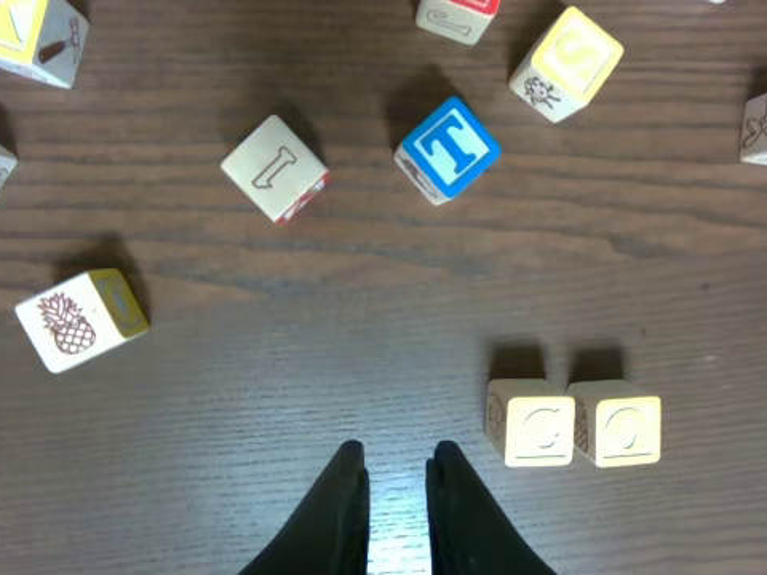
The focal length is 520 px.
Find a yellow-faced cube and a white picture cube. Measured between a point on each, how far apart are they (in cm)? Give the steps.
Yellow-faced cube: at (619, 409), depth: about 22.2 cm
White picture cube: at (274, 168), depth: about 20.0 cm
Offset in the image plane: about 17.3 cm
Depth offset = 22.2 - 20.0 = 2.2 cm
Total distance = sqrt(offset in the image plane^2 + depth offset^2) = sqrt(17.3^2 + 2.2^2) = 17.4 cm
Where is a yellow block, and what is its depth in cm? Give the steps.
Pixel: (579, 53)
Edges: (548, 32), (607, 78)
Size in the image = sqrt((607 - 548)^2 + (78 - 32)^2) = 75 px
True size: about 3.1 cm
Distance = focal length * true size / size in the image = 520 * 3.1 / 75 = 21.5 cm
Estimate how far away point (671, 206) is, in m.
0.25
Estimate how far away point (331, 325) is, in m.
0.24
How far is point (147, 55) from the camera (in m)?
0.22
